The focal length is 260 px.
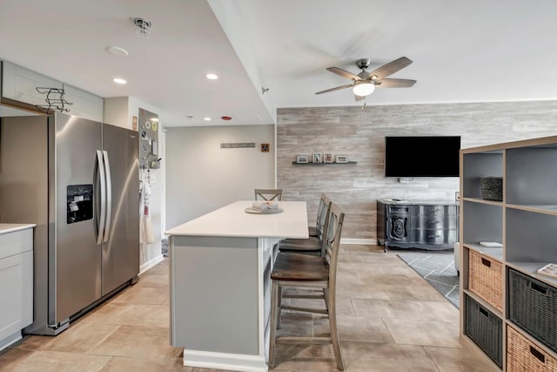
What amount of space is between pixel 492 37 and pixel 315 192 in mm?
3117

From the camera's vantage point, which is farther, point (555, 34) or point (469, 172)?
point (555, 34)

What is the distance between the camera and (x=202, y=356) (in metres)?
1.73

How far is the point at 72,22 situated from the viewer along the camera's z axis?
1.62m

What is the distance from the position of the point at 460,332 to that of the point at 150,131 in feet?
13.4

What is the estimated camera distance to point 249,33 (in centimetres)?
238

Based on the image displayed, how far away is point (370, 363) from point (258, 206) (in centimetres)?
152

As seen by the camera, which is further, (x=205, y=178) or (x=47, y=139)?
(x=205, y=178)

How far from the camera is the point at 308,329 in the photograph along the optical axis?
212 centimetres

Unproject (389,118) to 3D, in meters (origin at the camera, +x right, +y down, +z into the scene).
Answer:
(2.01, -1.23, 4.68)

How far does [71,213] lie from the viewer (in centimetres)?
218

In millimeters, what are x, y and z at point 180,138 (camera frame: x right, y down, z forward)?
(-1957, -957, 5152)

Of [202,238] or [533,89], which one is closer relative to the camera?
[202,238]

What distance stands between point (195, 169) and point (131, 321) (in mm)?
3298

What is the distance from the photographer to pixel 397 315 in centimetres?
235

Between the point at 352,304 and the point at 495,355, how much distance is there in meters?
1.12

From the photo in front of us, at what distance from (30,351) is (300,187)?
389 cm

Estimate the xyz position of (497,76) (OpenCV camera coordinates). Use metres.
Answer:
(2.92, -1.46, 3.44)

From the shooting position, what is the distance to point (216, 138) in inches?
200

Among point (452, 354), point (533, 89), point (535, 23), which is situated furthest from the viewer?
point (533, 89)

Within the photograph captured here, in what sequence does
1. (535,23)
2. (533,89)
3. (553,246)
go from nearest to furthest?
1. (553,246)
2. (535,23)
3. (533,89)

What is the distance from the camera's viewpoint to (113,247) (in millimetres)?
2641

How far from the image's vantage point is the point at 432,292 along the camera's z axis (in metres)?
2.85
